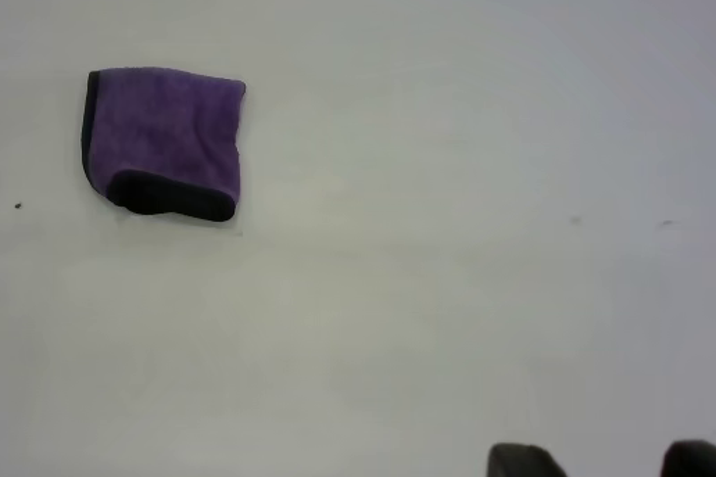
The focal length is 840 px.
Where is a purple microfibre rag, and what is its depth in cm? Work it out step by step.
Position in the image: (158, 147)
Endpoints: (82, 133), (236, 149)
Size in pixels = √((236 − 82)² + (149 − 133)²) = 155 px
Actual size ≈ 10.8 cm
Distance from the camera = focal length × actual size ÷ size in pixels = 840 × 10.8 ÷ 155 = 58.5 cm
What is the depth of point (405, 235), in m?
0.55
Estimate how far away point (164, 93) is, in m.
0.61
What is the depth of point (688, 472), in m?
0.12
